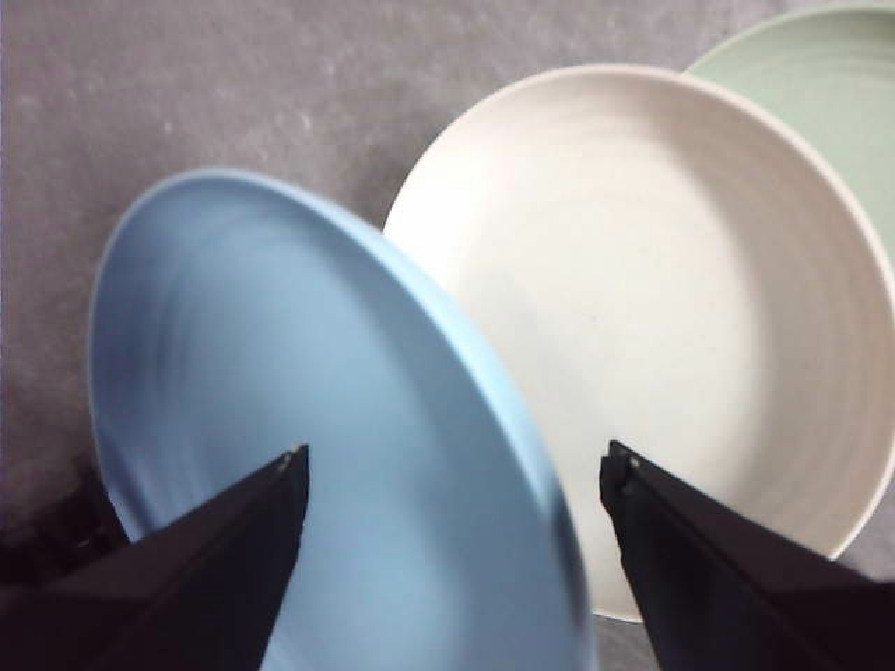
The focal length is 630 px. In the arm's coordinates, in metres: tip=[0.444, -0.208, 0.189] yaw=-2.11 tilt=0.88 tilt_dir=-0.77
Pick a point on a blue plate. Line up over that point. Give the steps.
Blue plate: pixel (350, 462)
Going straight down, the gripper lands at: (419, 506)
Error right in the picture ≈ -0.017 m
Error up in the picture ≈ 0.017 m
Picture right, in the arm's axes = (cos(yaw), sin(yaw)) = (cos(-2.11), sin(-2.11)) = (-0.513, -0.858)
Picture up, in the arm's axes = (-sin(yaw), cos(yaw)) = (0.858, -0.513)
Move = error right × picture right + error up × picture up = -0.017 × (-0.513, -0.858) + 0.017 × (0.858, -0.513) = (0.023, 0.006) m
Goal = tip + move = (0.444, -0.208) + (0.023, 0.006) = (0.467, -0.202) m
Length of the move = √(0.023² + 0.006²) = 0.024 m
Lined up to begin with (within 0.02 m)? 0.024 ≥ 0.02, so no
